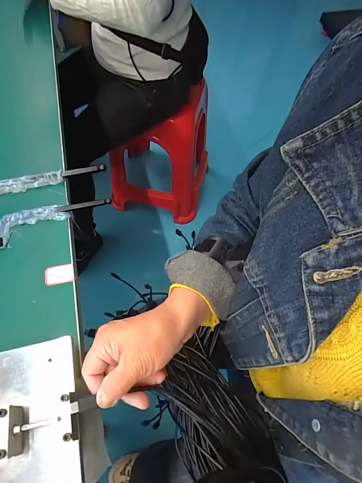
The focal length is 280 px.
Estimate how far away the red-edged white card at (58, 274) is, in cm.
34.9
